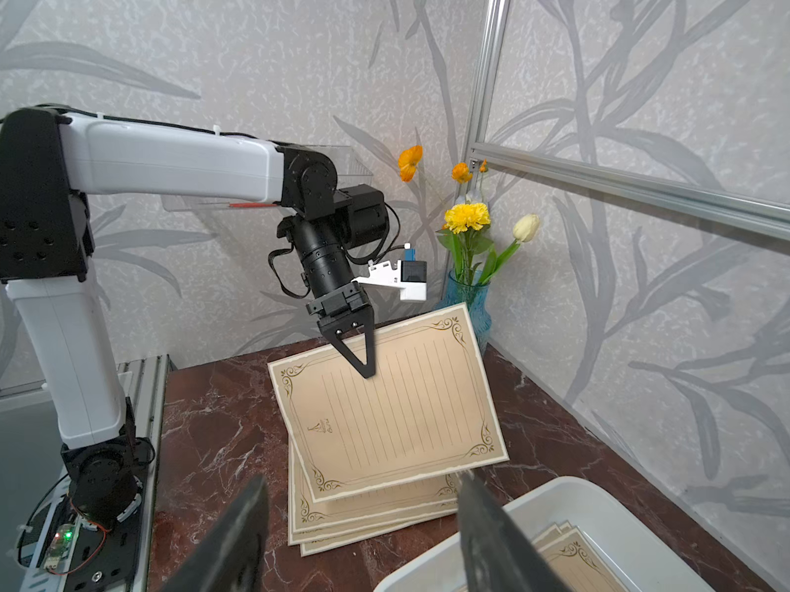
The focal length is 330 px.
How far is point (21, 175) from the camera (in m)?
0.236
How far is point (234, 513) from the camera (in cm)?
7.7
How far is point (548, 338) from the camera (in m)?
0.695
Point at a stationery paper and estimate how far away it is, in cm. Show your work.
Position in the image: (406, 426)
Edge pixels: (290, 436), (486, 381)
Size in the image = √((486 − 290)² + (436 − 381)²) = 204 px
Physical size ≈ 25.1 cm
Depth = focal length × physical size / size in the image = 330 × 25.1 / 204 = 40.6 cm
